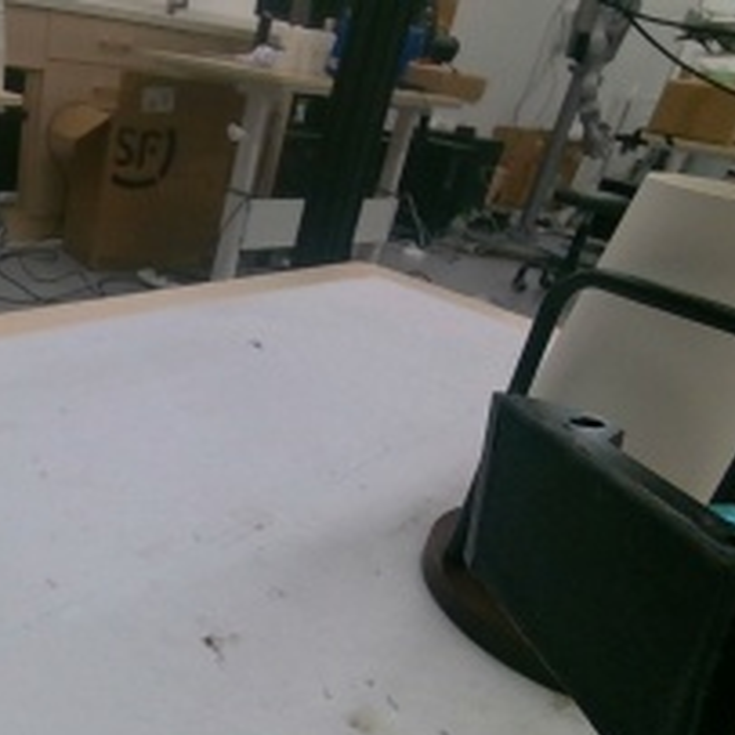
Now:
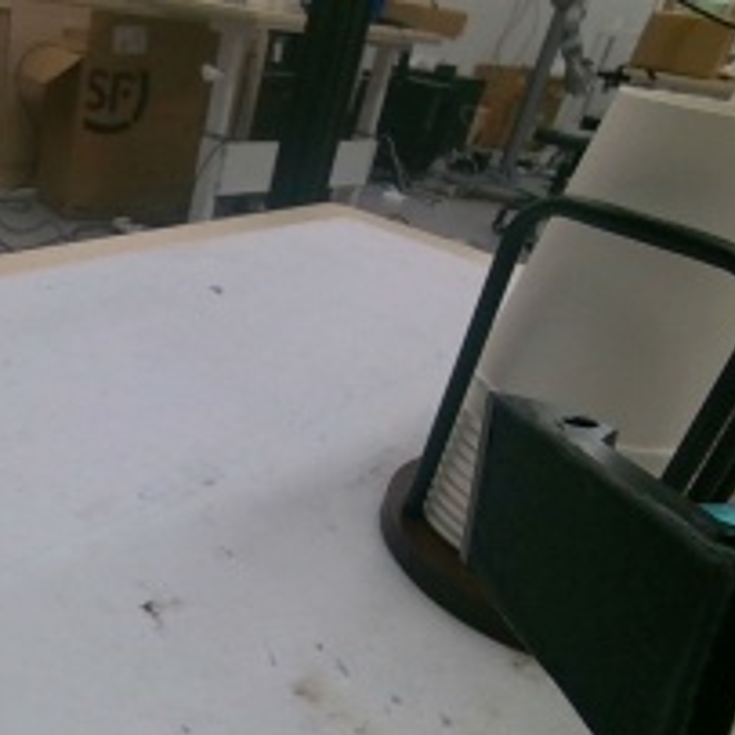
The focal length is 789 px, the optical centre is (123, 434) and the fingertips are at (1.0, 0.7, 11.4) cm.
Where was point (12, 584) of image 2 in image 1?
[82, 616]
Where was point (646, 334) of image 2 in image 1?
[676, 397]
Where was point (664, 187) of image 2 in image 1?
[691, 264]
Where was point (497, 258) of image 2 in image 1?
[536, 325]
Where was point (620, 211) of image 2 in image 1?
[650, 285]
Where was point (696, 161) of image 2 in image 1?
[720, 242]
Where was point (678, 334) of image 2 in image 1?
[707, 399]
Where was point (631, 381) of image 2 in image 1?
[663, 441]
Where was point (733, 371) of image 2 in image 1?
out of view
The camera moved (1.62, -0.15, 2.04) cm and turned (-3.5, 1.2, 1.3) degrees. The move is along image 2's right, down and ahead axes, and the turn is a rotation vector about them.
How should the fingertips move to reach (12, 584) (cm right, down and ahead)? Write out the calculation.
Same point in image 1: (82, 616)
Lens distortion: small
Without the rotation = (82, 616) rotated by (3.5, -1.2, -1.3) degrees = (70, 567)
Parallax in x = 70 − 12 = 58 px
Pixels from centre = 70 − 123 = -53 px
Depth = (focal length × move right − pixels from centre × move ahead) ÷ parallax = (789 × 1.62 − (-53) × 2.04) ÷ 58 = (1278.18 − (-108.12)) ÷ 58 = 1386.3 ÷ 58 = 23.9 cm
Right of the camera = (x − centre x) × depth ÷ focal length = (12 − 123) × 23.9 ÷ 789 = -3.4 cm
Down from the camera = (y − centre y) × depth ÷ focal length = (584 − 434) × 23.9 ÷ 789 = 4.5 cm
Offset = (right, down, depth) − fingertips = (-3.4, 4.5, 23.9) − (1.0, 0.7, 11.4) = (-4.4, 3.8, 12.5) cm
Between the fingers? no
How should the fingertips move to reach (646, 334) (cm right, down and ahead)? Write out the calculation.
Same point in image 1: (676, 397)
Lens distortion: small
Without the rotation = (676, 397) rotated by (3.5, -1.2, -1.3) degrees = (653, 337)
Parallax in x = 653 − 646 = 7 px, too small to triangulate
Estimated depth ≈ 21.4 cm
Right of the camera = (x − centre x) × depth ÷ focal length = (646 − 123) × 21.4 ÷ 789 = 14.2 cm
Down from the camera = (y − centre y) × depth ÷ focal length = (334 − 434) × 21.4 ÷ 789 = -2.7 cm
Offset = (right, down, depth) − fingertips = (14.2, -2.7, 21.4) − (1.0, 0.7, 11.4) = (13.2, -3.4, 10.0) cm
Between the fingers? no
